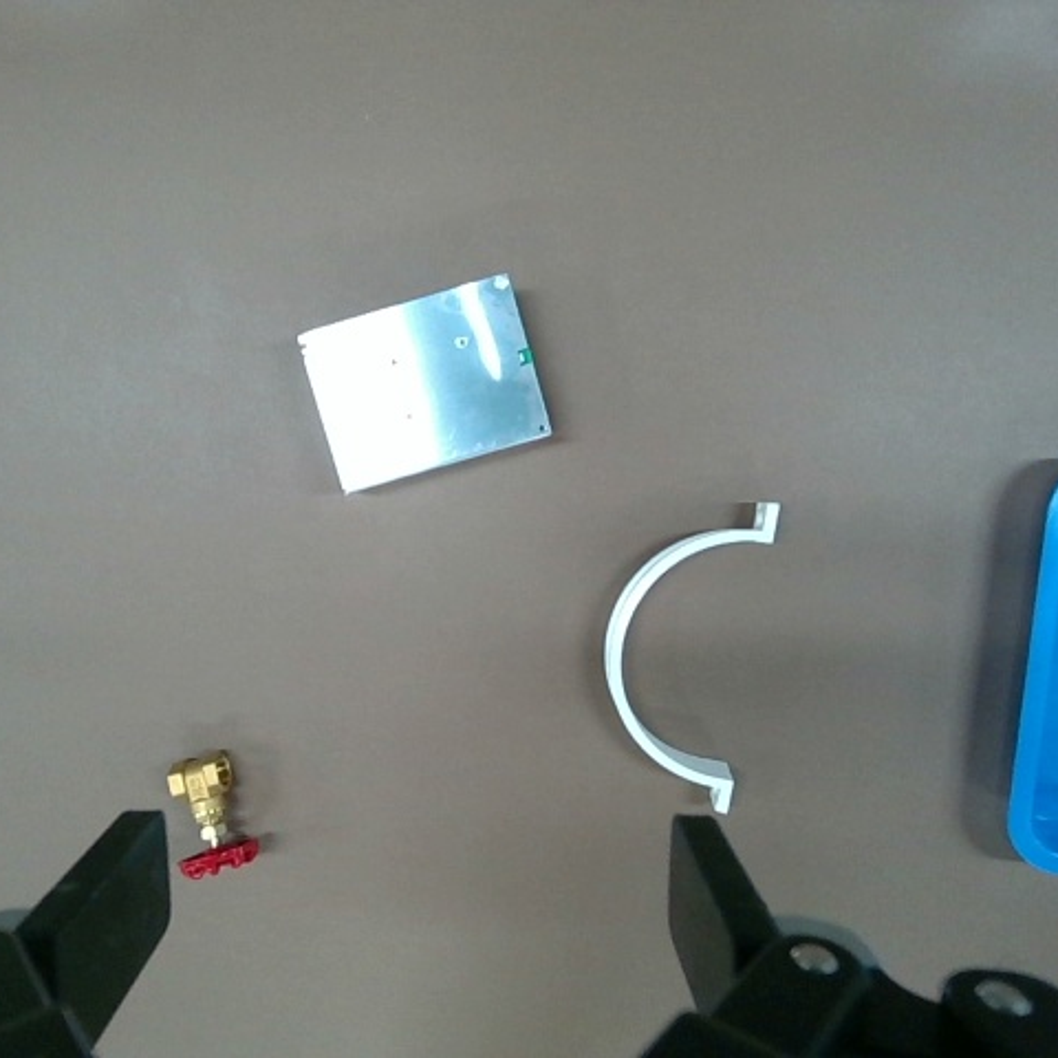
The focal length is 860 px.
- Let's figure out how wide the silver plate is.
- 13.1 centimeters.
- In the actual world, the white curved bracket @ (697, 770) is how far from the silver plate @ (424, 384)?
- 29.6 centimeters.
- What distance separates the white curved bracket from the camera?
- 54.2 centimeters.
